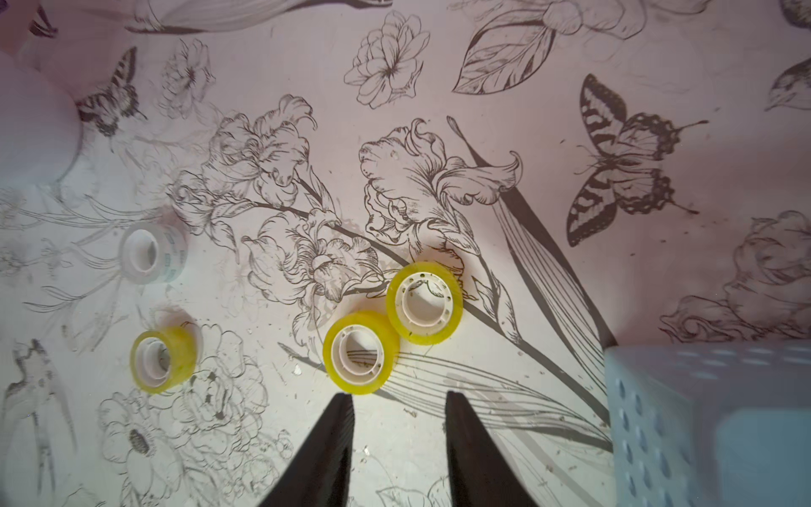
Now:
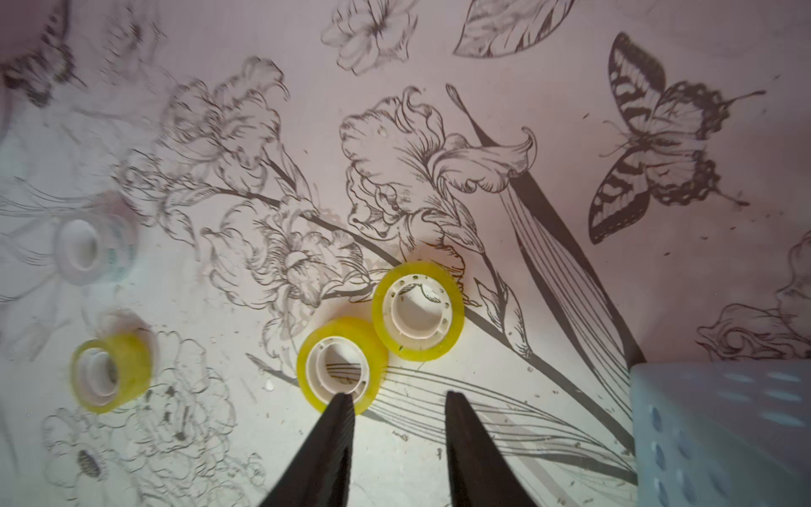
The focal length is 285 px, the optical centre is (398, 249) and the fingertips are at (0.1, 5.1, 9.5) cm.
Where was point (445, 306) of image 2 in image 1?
[448, 300]
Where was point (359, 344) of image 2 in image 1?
[375, 331]
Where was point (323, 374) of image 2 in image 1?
[345, 359]
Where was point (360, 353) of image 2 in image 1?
[376, 339]
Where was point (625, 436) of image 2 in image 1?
[601, 410]
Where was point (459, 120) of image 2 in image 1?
[458, 145]
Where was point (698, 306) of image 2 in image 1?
[660, 298]
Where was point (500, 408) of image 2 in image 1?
[495, 387]
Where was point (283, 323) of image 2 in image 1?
[310, 315]
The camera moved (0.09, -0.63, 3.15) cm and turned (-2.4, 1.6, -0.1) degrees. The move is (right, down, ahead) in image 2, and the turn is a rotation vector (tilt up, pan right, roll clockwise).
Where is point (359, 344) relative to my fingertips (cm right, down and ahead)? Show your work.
Same point in image 1: (375, 331)
Lens distortion: small
Without the rotation = (375, 331) rotated by (2.4, -1.6, 0.1) degrees = (367, 318)
Disparity in y = 318 − 344 = -26 px
Pixels from centre = 318 − 249 = 69 px
Depth = (focal length × move down − pixels from centre × move ahead) / disparity = (285 × (-0.63) − 69 × 3.15) / (-26) = (-179.55 − 217.35) / (-26) = -396.9 / (-26) = 15.3 cm
Right of the camera ≈ -2.1 cm
Down from the camera ≈ 4.7 cm
From the fingertips = (right, down, depth) − fingertips = (-2.1, 4.7, 15.3) − (0.1, 5.1, 9.5) = (-2.2, -0.4, 5.8) cm
Would closing now pinch that exact spot? no
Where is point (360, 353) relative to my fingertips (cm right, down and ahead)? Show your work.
Same point in image 1: (376, 339)
Lens distortion: small
Without the rotation = (376, 339) rotated by (2.4, -1.6, 0.1) degrees = (368, 326)
Disparity in y = 326 − 353 = -27 px
Pixels from centre = 326 − 249 = 77 px
Depth = (focal length × move down − pixels from centre × move ahead) / disparity = (285 × (-0.63) − 77 × 3.15) / (-27) = (-179.55 − 242.55) / (-27) = -422.1 / (-27) = 15.6 cm
Right of the camera ≈ -2.1 cm
Down from the camera ≈ 5.3 cm
From the fingertips = (right, down, depth) − fingertips = (-2.1, 5.3, 15.6) − (0.1, 5.1, 9.5) = (-2.2, 0.2, 6.1) cm
Would closing now pinch that exact spot? no
